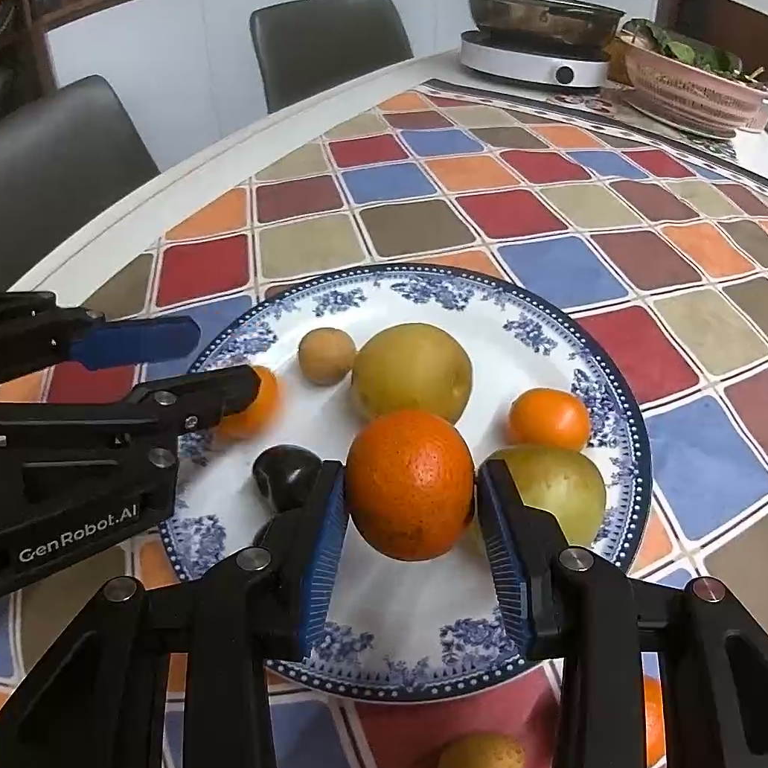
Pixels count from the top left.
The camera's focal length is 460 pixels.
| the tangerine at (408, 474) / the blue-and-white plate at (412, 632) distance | 3 inches |
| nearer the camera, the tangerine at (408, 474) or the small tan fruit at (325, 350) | the tangerine |
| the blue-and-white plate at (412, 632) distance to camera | 5 inches |
